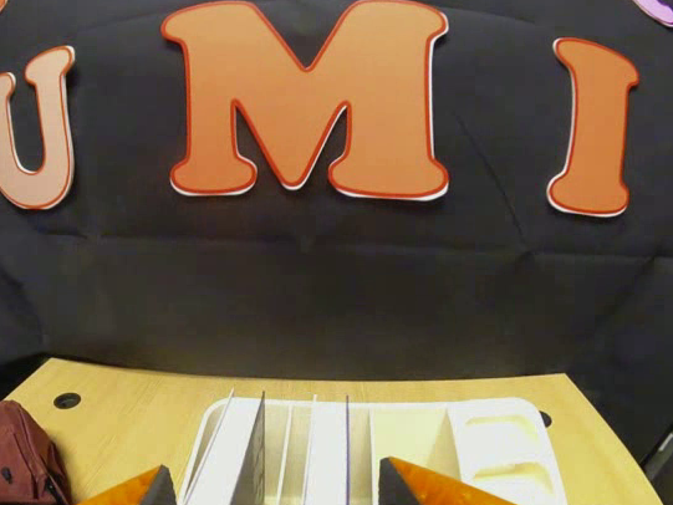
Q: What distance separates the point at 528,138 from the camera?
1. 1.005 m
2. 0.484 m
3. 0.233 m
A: 2.
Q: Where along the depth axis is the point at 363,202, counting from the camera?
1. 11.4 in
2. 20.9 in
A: 2.
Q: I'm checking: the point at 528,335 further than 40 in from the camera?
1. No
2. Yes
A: 1.
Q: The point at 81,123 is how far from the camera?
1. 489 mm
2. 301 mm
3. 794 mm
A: 1.
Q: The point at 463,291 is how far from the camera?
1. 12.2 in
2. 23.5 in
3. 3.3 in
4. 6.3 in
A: 2.
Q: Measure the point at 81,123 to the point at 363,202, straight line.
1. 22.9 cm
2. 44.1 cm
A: 2.
